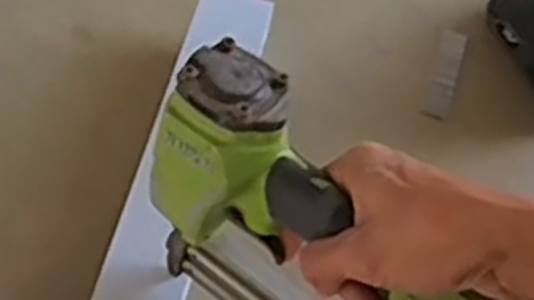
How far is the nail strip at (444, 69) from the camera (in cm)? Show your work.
Endpoints: (456, 31), (434, 118)
Physical size ~ 7.2 cm
Size in pixels = sqrt((456 - 434)**2 + (118 - 31)**2) = 90 px
Focal length ~ 940 px
Distance = focal length * physical size / size in pixels = 940 * 7.2 / 90 = 75.2 cm
